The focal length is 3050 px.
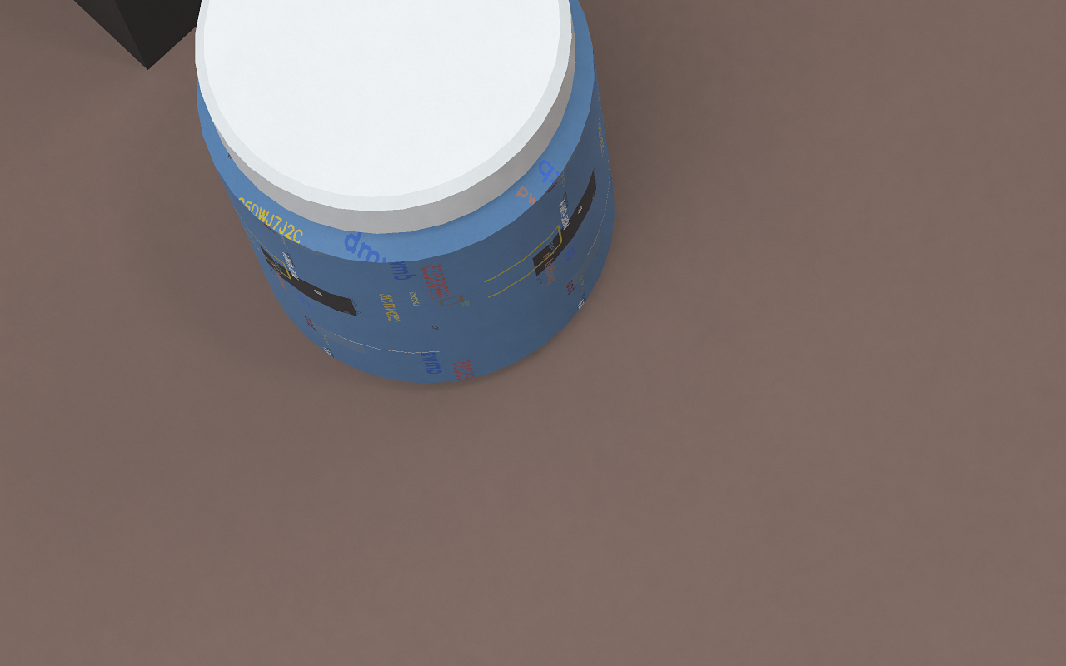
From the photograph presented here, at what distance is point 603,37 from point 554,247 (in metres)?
0.084

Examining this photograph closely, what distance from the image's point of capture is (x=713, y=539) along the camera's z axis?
0.624m

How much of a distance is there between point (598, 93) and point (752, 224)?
0.067 meters

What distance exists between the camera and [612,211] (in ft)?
2.091

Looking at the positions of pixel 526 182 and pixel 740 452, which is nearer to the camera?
pixel 526 182

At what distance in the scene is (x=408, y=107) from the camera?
55.6 centimetres

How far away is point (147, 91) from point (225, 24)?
107 mm

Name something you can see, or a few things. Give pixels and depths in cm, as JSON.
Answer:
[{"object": "jar", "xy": [413, 171], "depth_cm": 55.2}]

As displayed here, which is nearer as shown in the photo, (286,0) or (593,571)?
(286,0)

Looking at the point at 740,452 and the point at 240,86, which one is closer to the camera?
the point at 240,86

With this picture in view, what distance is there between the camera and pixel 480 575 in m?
0.625

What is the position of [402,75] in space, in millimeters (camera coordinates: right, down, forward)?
(-24, -47, 559)

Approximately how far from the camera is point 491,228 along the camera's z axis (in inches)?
22.35

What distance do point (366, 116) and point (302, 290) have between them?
57mm

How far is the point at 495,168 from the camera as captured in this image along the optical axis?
55.3 cm

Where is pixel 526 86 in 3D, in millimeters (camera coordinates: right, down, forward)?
(-1, -45, 556)

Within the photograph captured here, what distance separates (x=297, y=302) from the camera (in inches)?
24.19

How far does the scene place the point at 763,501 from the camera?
62.5 cm
